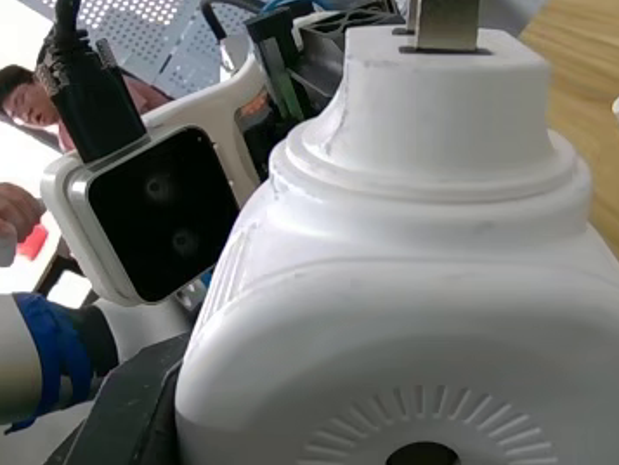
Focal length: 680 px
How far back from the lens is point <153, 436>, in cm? 7.0 cm.
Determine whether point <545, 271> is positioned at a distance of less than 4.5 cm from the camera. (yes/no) no
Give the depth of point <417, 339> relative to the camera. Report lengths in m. Maybe 0.065 m.
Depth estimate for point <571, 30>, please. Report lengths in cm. 60.5 cm.
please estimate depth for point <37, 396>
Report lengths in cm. Roughly 31.7 cm.
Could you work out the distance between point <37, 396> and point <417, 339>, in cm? About 29.4 cm.
